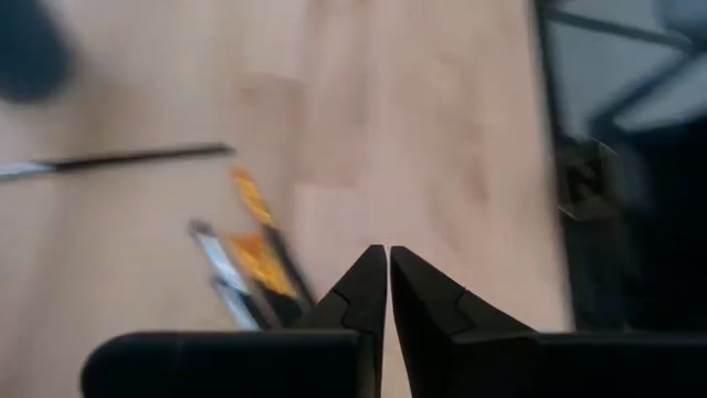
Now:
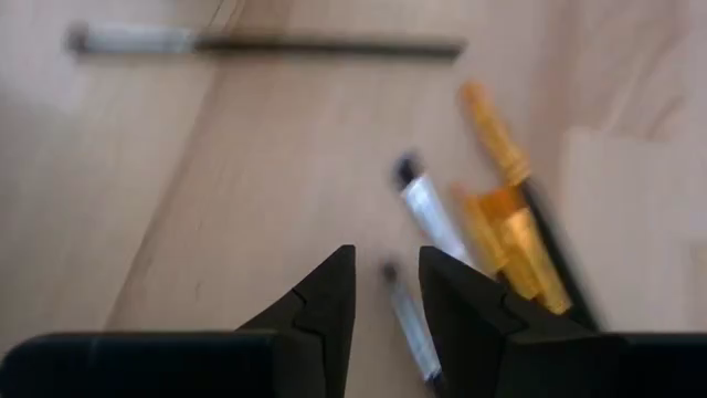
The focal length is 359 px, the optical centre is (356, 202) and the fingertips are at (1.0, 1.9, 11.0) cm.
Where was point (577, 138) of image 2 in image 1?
[307, 193]
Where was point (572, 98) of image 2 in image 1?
[305, 168]
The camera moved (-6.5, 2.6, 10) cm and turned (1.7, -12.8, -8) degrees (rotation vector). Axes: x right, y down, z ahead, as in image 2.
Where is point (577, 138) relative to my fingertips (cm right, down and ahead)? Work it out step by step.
Match in image 1: (307, 193)
Lens distortion: small
With the camera's turn undone = (307, 193) rotated by (-1.7, 12.8, 8) degrees = (388, 203)
Shift in x = 388 - 577 = -189 px
Pixels from centre = 388 - 356 = 32 px
Depth = (focal length * move right - pixels from centre * move ahead) / shift = (359 * (-6.5) - 32 * 10) / (-189) = (-2333.5 - 320) / (-189) = -2653.5 / (-189) = 14.0 cm
Right of the camera = (x - centre x) * depth / focal length = (577 - 356) * 14.0 / 359 = 8.6 cm
Down from the camera = (y - centre y) * depth / focal length = (138 - 202) * 14.0 / 359 = -2.5 cm
From the fingertips = (right, down, depth) - fingertips = (8.6, -2.5, 14.0) - (1.0, 1.9, 11.0) = (7.6, -4.4, 3.0) cm
Between the fingers? no
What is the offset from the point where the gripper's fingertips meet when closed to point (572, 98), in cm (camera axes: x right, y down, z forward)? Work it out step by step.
Match in image 1: (305, 168)
Lens distortion: small
With the camera's turn undone = (305, 168) rotated by (-1.7, 12.8, 8) degrees = (390, 178)
Shift in x = 390 - 572 = -182 px
Pixels from centre = 390 - 356 = 34 px
Depth = (focal length * move right - pixels from centre * move ahead) / shift = (359 * (-6.5) - 34 * 10) / (-182) = (-2333.5 - 340) / (-182) = -2673.5 / (-182) = 14.7 cm
Right of the camera ≈ 9.0 cm
Down from the camera ≈ -4.3 cm
From the fingertips = (right, down, depth) - fingertips = (9.0, -4.3, 14.7) - (1.0, 1.9, 11.0) = (8.0, -6.2, 3.7) cm
Between the fingers? no
